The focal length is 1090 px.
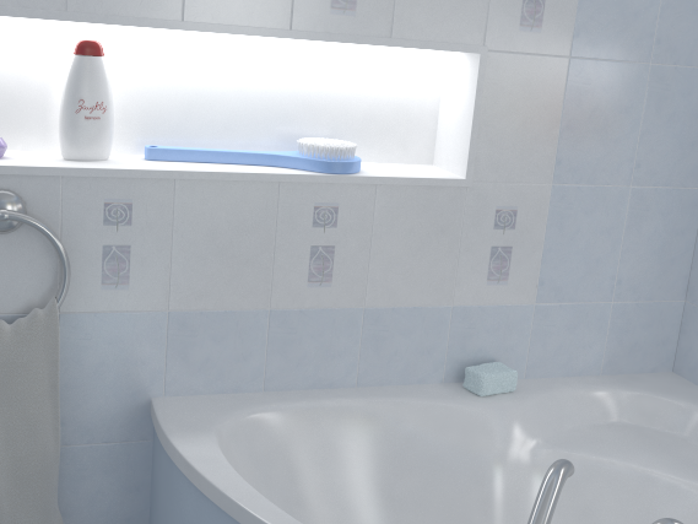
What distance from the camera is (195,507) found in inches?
91.5

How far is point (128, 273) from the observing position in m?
2.55

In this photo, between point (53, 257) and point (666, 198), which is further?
point (666, 198)

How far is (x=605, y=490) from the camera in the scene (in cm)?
274

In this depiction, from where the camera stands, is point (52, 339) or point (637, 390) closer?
point (52, 339)

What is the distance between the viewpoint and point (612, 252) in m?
3.02

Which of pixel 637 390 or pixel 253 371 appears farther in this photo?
pixel 637 390

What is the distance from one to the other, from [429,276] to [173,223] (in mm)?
694

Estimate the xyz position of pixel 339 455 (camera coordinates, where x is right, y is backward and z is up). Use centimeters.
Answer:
(-2, -273, -49)

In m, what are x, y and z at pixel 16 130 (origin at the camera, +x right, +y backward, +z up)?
(-0.78, -2.56, 0.31)

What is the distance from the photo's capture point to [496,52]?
8.98 ft

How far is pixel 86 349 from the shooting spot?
2558 millimetres

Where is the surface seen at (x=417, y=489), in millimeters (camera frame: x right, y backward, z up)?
(175, -2753, -577)

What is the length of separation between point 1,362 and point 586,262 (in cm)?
155

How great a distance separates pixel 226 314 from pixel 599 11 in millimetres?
1230

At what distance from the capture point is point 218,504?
7.26 ft

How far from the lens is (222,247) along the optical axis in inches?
103

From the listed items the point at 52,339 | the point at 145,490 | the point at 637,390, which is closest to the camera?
the point at 52,339

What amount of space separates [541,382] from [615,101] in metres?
0.79

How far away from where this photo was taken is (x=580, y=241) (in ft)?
9.75

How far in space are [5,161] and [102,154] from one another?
0.22 metres

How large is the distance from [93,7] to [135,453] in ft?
3.49

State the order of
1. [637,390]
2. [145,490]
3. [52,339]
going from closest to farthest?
[52,339], [145,490], [637,390]
